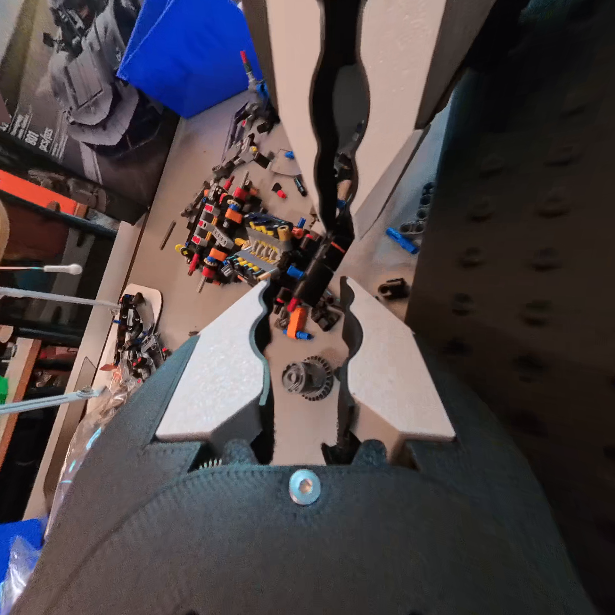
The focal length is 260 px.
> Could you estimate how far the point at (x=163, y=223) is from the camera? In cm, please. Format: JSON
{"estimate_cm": 42.0}
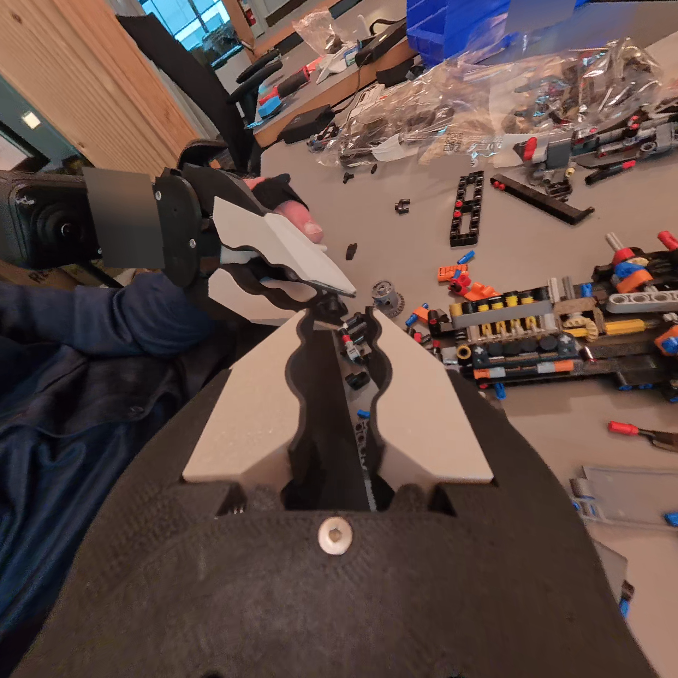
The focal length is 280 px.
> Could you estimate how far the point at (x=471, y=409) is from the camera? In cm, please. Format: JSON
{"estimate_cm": 7.9}
